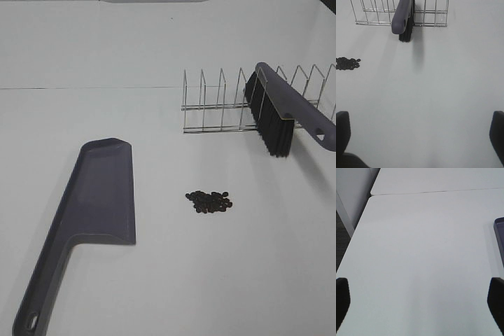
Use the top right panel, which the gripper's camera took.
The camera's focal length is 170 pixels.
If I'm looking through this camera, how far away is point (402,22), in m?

0.345

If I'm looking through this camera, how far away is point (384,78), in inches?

17.3

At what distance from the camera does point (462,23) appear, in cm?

57.8

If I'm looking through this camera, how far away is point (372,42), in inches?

20.6

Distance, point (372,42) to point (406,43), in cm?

10.2

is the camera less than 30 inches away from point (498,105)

Yes.

